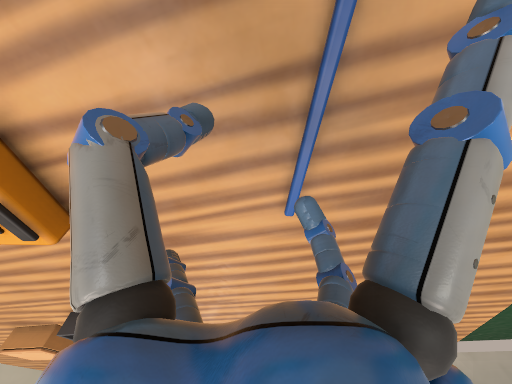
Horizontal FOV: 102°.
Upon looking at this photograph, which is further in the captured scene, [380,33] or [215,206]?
[215,206]

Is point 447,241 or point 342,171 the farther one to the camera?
point 342,171

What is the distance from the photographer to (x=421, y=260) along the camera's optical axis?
4.1 centimetres

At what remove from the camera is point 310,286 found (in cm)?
42.8

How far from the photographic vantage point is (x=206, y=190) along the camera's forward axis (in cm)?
25.4

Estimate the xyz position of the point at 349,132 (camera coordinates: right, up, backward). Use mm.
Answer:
(90, 57, -199)

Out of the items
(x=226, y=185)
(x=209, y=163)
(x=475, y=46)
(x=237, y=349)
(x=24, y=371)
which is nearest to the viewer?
(x=237, y=349)

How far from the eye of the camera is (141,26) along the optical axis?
148mm

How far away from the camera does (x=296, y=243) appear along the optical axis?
1.068ft

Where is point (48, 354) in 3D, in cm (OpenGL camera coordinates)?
(-63.4, -49.6, -63.0)

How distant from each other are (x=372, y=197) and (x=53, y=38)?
1.101 feet

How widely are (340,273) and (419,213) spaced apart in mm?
88

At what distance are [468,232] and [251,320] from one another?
45mm

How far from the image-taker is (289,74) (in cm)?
16.7

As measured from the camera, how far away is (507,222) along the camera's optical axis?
281 millimetres

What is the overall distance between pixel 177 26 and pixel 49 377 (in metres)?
0.189

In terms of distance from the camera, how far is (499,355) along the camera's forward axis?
386.5 centimetres

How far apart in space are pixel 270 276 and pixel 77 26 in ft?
1.352

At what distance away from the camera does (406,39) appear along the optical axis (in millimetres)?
150

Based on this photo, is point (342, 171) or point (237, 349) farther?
point (342, 171)

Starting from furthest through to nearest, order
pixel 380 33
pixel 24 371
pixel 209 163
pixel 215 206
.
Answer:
1. pixel 24 371
2. pixel 215 206
3. pixel 209 163
4. pixel 380 33

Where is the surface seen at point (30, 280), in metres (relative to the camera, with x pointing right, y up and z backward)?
(-0.479, -0.188, -0.438)

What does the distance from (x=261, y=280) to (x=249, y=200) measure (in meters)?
0.226
